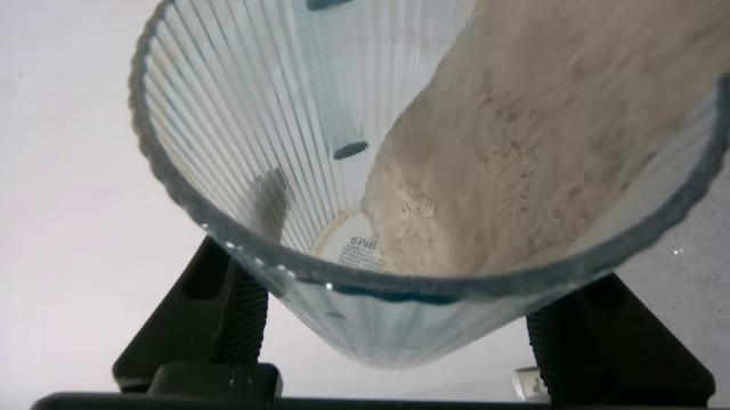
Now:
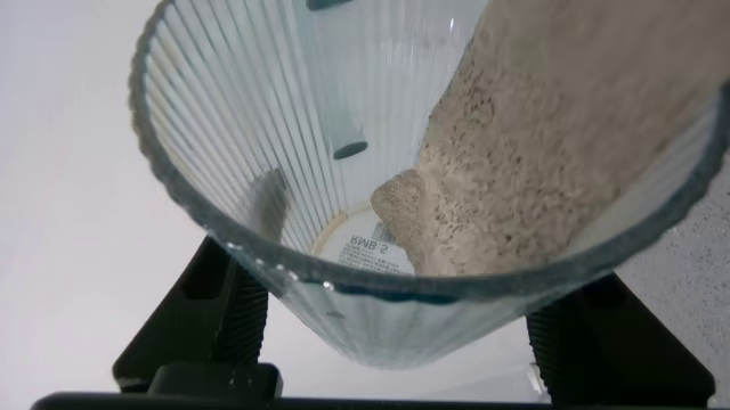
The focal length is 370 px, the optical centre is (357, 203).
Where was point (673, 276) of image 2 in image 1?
[675, 296]
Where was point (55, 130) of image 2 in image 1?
[62, 109]
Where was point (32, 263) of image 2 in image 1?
[27, 243]
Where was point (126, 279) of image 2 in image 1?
[123, 265]
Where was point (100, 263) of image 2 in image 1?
[98, 247]
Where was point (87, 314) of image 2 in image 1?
[80, 298]
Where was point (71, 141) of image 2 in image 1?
[77, 122]
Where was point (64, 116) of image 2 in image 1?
[72, 95]
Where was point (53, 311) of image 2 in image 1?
[45, 293]
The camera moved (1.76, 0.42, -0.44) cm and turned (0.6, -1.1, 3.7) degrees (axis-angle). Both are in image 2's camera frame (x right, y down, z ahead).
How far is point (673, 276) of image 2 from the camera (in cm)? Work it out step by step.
Match in image 1: (675, 296)
Lens distortion: small
Without the rotation = (675, 296) rotated by (-0.6, 1.1, -3.7) degrees = (694, 280)
Shift in x = 694 - 673 = 21 px
Pixels from centre = 694 - 357 = 337 px
Depth = (focal length * move right - pixels from centre * move ahead) / shift = (370 * 1.76 - 337 * (-0.44)) / 21 = (651.2 - (-148.28)) / 21 = 799.48 / 21 = 38.1 cm
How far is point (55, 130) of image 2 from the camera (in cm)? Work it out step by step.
Match in image 1: (62, 109)
Lens distortion: small
Without the rotation = (62, 109) rotated by (-0.6, 1.1, -3.7) degrees = (69, 133)
Shift in x = 69 - 55 = 14 px
Pixels from centre = 69 - 357 = -288 px
Depth = (focal length * move right - pixels from centre * move ahead) / shift = (370 * 1.76 - (-288) * (-0.44)) / 14 = (651.2 - 126.72) / 14 = 524.48 / 14 = 37.5 cm
